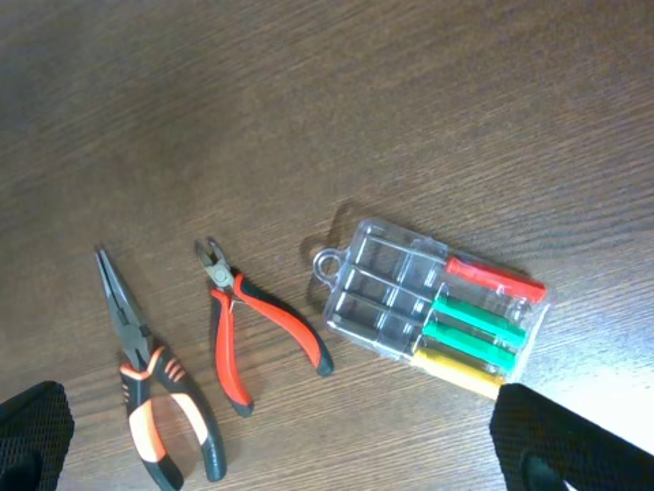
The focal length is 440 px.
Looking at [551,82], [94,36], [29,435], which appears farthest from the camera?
[94,36]

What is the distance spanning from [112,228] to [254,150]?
0.111m

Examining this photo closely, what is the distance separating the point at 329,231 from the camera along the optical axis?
0.276 metres

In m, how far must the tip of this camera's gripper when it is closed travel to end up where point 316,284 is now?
0.184

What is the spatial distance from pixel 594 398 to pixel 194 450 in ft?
0.807

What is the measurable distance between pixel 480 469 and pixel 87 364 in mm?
263

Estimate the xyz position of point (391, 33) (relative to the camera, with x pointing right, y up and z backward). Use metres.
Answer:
(0.038, 0.128, -0.270)

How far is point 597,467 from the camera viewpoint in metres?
0.070

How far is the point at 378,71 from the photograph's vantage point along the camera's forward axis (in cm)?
27.2

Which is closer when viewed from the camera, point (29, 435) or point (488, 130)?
point (29, 435)

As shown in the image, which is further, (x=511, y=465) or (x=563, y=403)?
(x=563, y=403)

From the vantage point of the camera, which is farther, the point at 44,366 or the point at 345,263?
the point at 44,366

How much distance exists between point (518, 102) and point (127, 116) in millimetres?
245

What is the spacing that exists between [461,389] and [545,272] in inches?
3.30

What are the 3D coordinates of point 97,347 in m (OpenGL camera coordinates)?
(-0.159, -0.071, -0.291)

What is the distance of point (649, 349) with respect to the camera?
26.4 cm

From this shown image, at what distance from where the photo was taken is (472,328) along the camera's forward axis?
0.265 m

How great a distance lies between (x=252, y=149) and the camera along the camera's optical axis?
0.279 metres

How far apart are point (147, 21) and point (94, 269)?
17.2 cm

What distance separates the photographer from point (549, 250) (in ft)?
0.876

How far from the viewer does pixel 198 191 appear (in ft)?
0.927

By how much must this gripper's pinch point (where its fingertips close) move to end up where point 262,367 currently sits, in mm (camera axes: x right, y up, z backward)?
(-32, -44, -188)

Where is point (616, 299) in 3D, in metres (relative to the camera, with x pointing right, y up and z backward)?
(0.161, -0.030, -0.265)

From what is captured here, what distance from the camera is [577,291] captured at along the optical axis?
267 millimetres

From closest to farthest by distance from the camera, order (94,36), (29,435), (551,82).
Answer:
(29,435) < (551,82) < (94,36)

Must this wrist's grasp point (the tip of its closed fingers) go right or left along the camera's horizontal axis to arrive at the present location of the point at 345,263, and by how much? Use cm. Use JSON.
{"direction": "right", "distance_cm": 2.1}

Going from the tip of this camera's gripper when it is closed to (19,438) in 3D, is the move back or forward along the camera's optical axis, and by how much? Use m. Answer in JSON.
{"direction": "back", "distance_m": 0.022}
